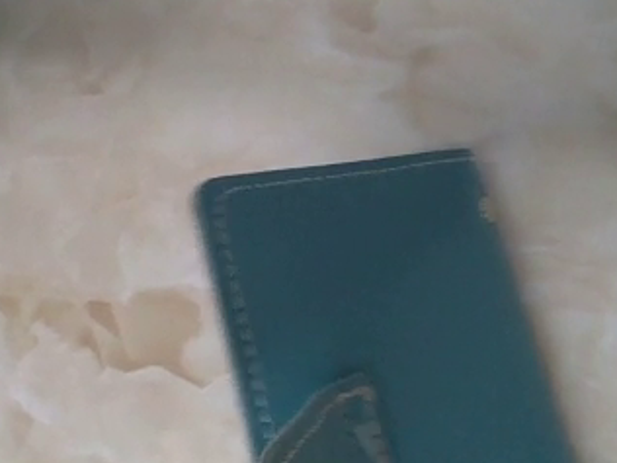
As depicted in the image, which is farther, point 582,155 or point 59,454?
point 59,454

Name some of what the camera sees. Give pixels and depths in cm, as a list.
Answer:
- card holder (393,323): 15.1 cm

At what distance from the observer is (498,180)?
0.642ft

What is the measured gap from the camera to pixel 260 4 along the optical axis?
0.217 meters

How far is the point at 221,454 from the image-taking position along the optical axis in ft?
0.726

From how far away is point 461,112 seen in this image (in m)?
0.199

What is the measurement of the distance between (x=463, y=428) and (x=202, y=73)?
0.125 m

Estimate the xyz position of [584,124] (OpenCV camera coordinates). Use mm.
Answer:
(67, -26, 189)

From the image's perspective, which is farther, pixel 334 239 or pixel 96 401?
pixel 96 401

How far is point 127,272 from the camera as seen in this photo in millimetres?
232

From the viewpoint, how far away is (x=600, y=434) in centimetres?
18.8

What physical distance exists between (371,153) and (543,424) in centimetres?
8.0

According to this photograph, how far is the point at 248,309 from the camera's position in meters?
0.128

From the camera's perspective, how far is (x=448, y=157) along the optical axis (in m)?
0.188

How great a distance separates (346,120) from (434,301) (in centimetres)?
6.7

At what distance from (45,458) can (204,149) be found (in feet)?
0.369

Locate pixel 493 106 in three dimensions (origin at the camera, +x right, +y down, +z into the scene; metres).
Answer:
(0.046, -0.032, 0.197)

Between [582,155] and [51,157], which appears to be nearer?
[582,155]
